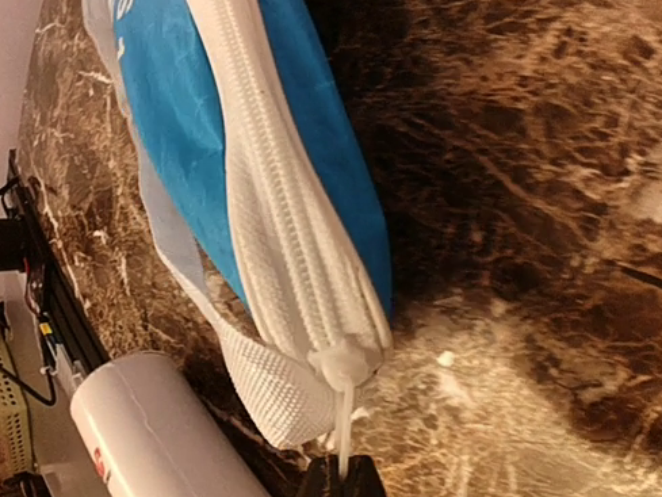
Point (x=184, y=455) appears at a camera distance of 7.0 in.
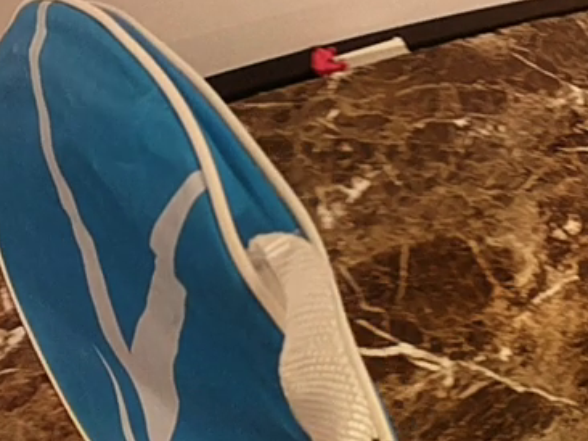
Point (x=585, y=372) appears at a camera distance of 12.7 in.
